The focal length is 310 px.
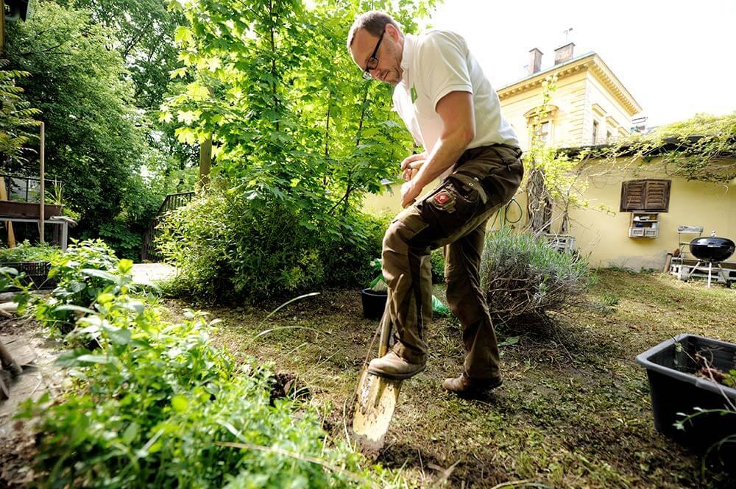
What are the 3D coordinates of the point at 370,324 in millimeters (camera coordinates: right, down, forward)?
(23, 702, 2693)

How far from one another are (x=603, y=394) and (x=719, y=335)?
6.42ft

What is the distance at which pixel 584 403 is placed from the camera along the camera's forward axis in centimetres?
161

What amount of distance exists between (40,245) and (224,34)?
3.36 meters

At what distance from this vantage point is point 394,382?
4.37 feet

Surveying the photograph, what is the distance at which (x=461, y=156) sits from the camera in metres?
1.38

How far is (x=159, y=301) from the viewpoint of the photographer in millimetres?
2389

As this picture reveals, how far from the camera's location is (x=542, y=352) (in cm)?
220

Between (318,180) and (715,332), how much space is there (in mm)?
4039

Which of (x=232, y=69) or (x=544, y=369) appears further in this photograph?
(x=232, y=69)

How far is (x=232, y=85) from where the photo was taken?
3.66m

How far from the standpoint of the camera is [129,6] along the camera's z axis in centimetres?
1454

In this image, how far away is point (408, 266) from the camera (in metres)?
1.33

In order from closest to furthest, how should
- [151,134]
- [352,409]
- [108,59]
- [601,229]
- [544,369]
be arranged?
[352,409] < [544,369] < [601,229] < [108,59] < [151,134]

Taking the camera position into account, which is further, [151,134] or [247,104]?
[151,134]

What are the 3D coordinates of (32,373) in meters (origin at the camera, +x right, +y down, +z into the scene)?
(-1.39, 0.53, 1.27)

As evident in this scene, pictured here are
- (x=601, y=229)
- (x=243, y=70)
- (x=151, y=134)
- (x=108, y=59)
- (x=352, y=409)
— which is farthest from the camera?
(x=151, y=134)

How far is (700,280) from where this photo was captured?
6.03 metres

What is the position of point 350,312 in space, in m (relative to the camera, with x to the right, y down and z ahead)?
(-0.17, 0.67, 3.04)

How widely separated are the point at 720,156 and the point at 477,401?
8.69 metres

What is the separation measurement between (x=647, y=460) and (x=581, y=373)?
31.7 inches

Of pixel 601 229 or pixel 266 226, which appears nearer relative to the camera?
pixel 266 226

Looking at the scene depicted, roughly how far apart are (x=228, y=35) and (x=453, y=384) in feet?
11.1
